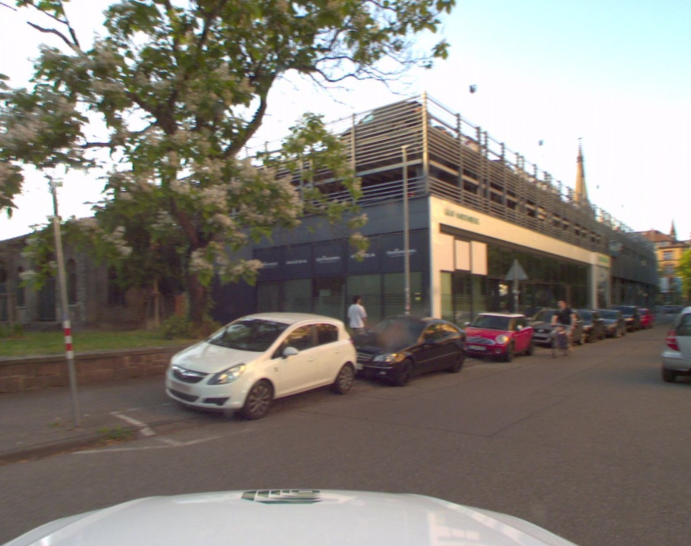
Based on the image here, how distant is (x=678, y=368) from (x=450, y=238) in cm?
1086

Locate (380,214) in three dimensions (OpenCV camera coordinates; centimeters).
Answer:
(124, -231, 2040)

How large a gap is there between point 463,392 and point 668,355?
447 cm

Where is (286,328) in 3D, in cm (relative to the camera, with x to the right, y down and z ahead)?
(-105, 93, 798)

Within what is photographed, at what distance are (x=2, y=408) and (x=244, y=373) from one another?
374 centimetres

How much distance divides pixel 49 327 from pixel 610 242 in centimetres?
4482

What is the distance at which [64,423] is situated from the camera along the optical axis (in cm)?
585

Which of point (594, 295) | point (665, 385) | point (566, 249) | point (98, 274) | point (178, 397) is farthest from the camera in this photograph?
point (594, 295)

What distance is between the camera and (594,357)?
52.4 ft

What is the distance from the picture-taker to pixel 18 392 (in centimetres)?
745

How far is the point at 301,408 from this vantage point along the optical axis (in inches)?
307

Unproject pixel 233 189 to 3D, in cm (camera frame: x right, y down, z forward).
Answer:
(-175, -125, 723)

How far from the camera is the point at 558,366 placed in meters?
13.6

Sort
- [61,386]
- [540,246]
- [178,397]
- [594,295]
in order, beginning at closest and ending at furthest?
[178,397]
[61,386]
[540,246]
[594,295]

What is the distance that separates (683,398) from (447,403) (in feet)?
13.5

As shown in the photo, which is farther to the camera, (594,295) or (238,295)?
(594,295)

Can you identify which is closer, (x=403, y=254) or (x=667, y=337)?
(x=667, y=337)

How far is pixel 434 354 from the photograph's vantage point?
1167 cm

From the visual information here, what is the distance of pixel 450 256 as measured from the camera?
20.7 m

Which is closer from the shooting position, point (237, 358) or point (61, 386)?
point (237, 358)

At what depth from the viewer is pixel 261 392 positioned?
23.5 ft

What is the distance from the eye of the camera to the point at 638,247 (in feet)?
197

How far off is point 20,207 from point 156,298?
52.8 ft
